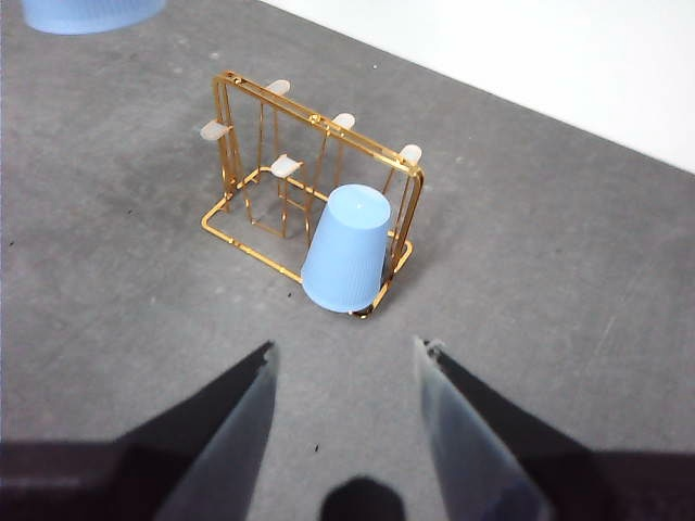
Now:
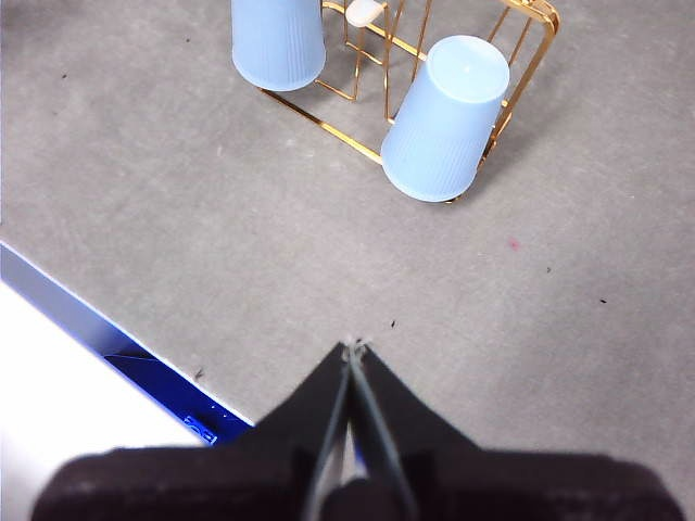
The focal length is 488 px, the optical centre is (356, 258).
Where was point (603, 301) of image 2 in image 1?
hidden
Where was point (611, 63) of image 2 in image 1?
[481, 219]
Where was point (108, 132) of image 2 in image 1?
[48, 290]
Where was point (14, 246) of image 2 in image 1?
out of view
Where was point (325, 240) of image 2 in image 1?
hidden
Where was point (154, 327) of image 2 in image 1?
hidden
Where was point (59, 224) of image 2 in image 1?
out of view
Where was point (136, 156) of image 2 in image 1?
[73, 309]
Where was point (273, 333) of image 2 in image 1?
hidden
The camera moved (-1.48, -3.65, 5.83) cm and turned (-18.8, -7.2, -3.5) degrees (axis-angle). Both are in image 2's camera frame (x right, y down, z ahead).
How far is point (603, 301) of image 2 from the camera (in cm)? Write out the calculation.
Same point in image 1: hidden, so can't triangulate
Depth by eye ≈ 43.0 cm
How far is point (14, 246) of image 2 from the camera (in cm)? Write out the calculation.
Same point in image 1: out of view, so can't triangulate
Depth by eye ≈ 41.2 cm
